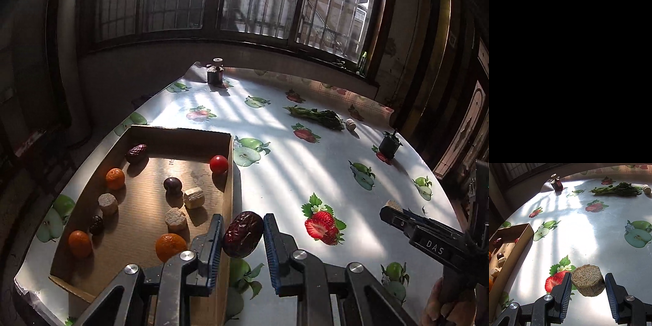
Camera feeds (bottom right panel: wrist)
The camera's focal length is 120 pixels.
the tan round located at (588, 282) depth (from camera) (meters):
0.10
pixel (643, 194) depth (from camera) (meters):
0.33
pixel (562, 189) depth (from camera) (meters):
0.61
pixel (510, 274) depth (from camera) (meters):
0.26
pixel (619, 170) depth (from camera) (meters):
0.46
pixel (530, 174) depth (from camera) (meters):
1.44
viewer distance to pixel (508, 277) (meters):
0.25
